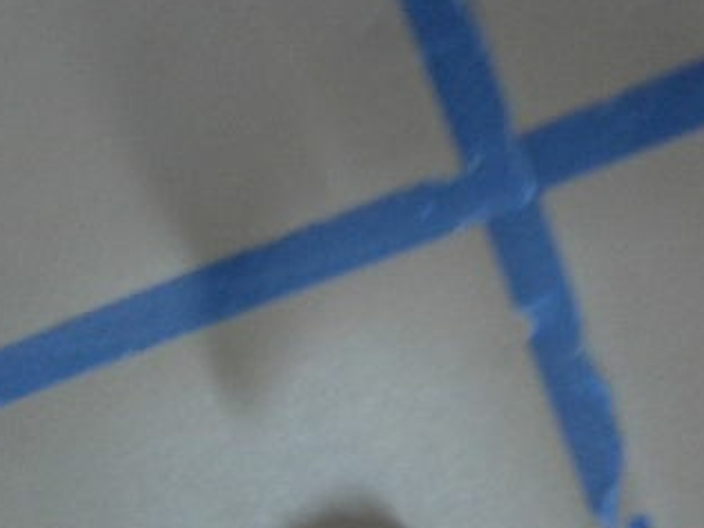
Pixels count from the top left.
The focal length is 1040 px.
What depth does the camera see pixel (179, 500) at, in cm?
18.7 cm
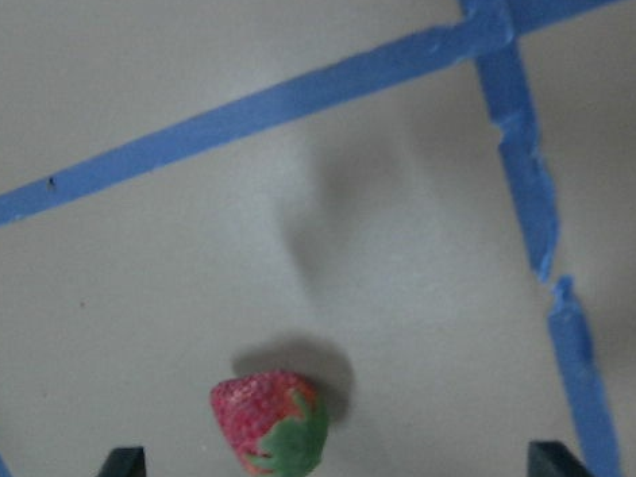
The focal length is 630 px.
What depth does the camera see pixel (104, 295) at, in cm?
20.8 cm
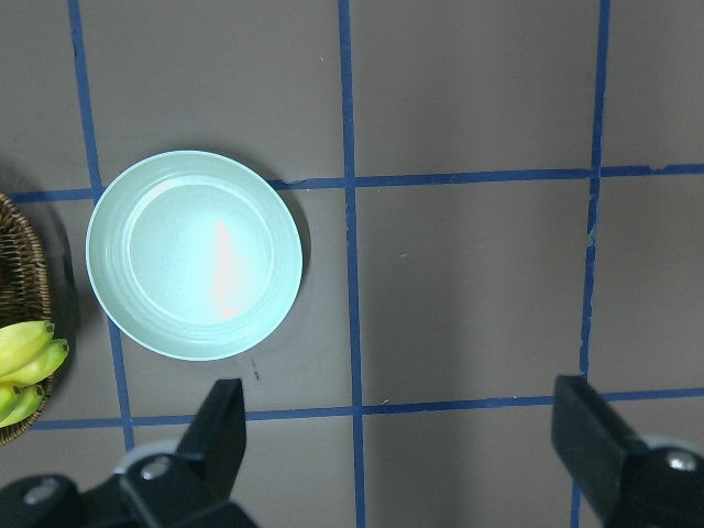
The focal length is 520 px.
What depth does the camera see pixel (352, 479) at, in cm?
55.2 cm
